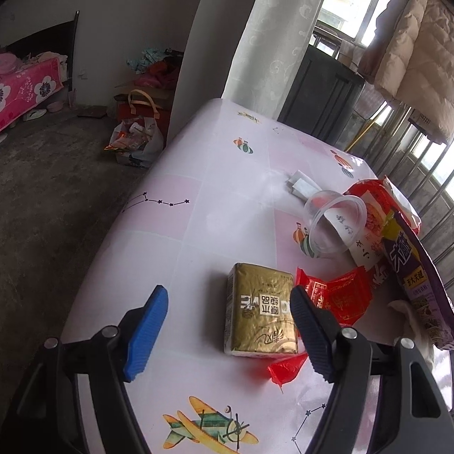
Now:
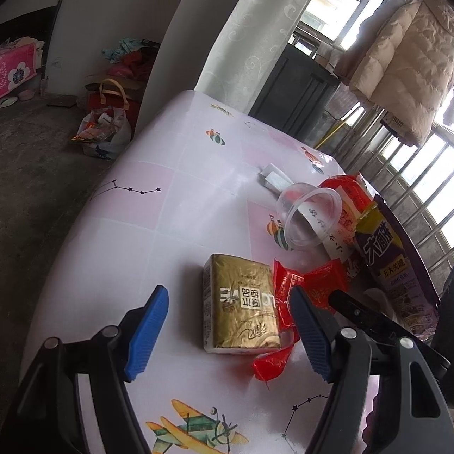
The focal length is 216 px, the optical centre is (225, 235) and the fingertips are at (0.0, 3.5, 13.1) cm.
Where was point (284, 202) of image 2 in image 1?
[310, 209]
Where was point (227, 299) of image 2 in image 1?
[247, 306]
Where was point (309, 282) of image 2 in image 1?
[332, 289]
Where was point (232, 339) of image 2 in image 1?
[248, 343]
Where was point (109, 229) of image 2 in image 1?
[139, 240]
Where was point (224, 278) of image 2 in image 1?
[245, 286]
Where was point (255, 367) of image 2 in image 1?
[270, 370]
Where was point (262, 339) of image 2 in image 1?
[278, 344]
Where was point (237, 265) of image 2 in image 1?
[258, 274]
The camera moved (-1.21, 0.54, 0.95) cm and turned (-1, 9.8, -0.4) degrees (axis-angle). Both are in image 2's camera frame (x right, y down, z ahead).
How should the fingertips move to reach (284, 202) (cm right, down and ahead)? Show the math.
Match in image 1: (310, 209)
Lens distortion: too large to triangulate
Estimated depth ≈ 25.3 cm
Right of the camera ≈ 7.1 cm
Down from the camera ≈ -4.0 cm
From the fingertips = (right, down, depth) - fingertips = (7.1, -4.0, 25.3) - (0.0, 3.5, 13.1) = (7.1, -7.5, 12.2) cm
Between the fingers? no
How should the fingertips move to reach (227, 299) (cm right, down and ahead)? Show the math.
Match in image 1: (247, 306)
Lens distortion: small
Without the rotation = (247, 306) rotated by (1, -9.8, 0.4) degrees = (209, 302)
Disparity in x = 209 - 227 = -18 px
Pixels from centre = 209 - 225 = -16 px
Depth = (focal length * move right - pixels from centre * move ahead) / disparity = (216 * (-1.21) - (-16) * 0.95) / (-18) = (-261.36 - (-15.2)) / (-18) = -246.16 / (-18) = 13.7 cm
Right of the camera = (x - centre x) * depth / focal length = (227 - 225) * 13.7 / 216 = 0.1 cm
Down from the camera = (y - centre y) * depth / focal length = (299 - 235) * 13.7 / 216 = 4.1 cm
From the fingertips = (right, down, depth) - fingertips = (0.1, 4.1, 13.7) - (0.0, 3.5, 13.1) = (0.1, 0.6, 0.6) cm
Between the fingers? yes
